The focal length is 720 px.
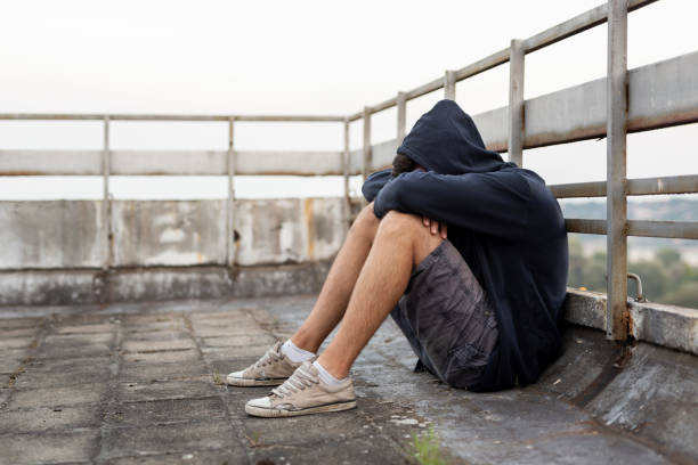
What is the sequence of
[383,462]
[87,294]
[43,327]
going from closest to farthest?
[383,462]
[43,327]
[87,294]

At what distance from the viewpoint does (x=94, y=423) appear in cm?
240

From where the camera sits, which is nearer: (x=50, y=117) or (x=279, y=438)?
(x=279, y=438)

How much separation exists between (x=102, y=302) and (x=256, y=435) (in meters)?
4.72

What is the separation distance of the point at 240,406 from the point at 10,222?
473cm

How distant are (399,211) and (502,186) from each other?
362 mm

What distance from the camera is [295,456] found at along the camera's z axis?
2.02 m

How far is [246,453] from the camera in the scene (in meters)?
2.05

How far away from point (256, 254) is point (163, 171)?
3.86ft

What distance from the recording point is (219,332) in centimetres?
455

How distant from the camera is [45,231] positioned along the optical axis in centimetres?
652

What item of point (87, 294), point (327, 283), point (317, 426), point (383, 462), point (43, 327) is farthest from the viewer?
point (87, 294)

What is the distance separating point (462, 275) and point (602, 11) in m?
1.12

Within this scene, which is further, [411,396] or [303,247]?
[303,247]

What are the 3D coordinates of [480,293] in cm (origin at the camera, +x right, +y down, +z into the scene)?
(46, 21, 254)

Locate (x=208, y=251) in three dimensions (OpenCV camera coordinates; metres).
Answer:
(-1.33, 0.18, 6.83)

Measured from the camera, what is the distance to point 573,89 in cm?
291

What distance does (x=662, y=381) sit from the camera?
7.34 ft

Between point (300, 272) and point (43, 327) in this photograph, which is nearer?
point (43, 327)

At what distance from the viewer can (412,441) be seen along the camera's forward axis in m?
2.14

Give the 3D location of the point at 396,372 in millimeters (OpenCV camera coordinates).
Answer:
(208, 615, 3184)

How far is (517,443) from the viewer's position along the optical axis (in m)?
2.10

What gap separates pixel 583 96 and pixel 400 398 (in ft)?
4.49
